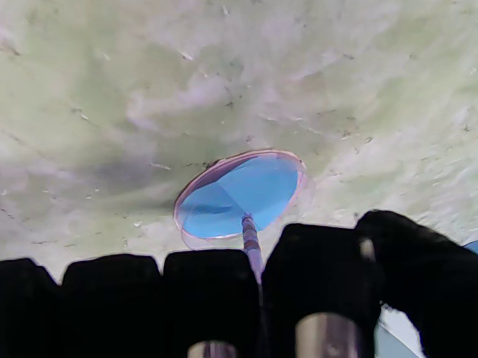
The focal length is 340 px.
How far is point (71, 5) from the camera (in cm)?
10.2
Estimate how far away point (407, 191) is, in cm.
28.8
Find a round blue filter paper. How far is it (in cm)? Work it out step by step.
Pixel: (249, 184)
Edge pixels: (176, 205), (301, 183)
Span in the image = √((301 - 176)² + (205 - 183)²) = 127 px
Physical span ≈ 8.3 cm
Depth = focal length · physical span / span in the image = 340 · 8.3 / 127 = 22.2 cm
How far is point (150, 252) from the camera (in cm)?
23.8
